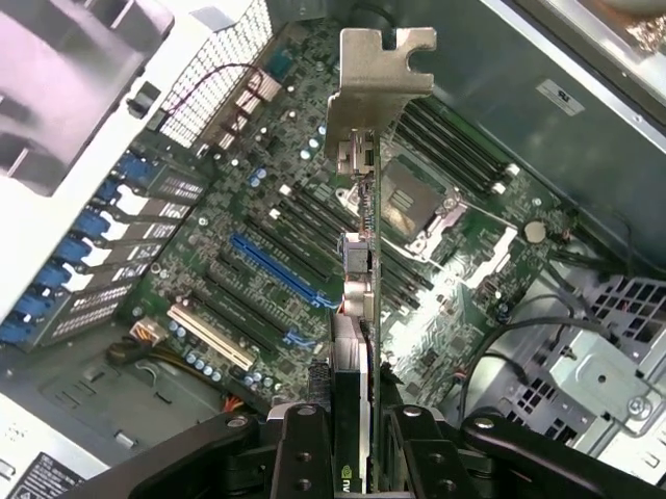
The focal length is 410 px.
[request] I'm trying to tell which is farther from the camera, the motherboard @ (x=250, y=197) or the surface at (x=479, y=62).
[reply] the motherboard @ (x=250, y=197)
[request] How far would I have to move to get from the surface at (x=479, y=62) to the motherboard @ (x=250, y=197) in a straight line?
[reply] 20.6 cm
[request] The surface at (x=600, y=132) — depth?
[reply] 25.1 cm
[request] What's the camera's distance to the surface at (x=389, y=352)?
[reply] 36.9 cm
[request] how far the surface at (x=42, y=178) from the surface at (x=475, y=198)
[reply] 38.7 cm
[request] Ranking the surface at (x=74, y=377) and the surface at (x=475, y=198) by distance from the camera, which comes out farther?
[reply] the surface at (x=475, y=198)
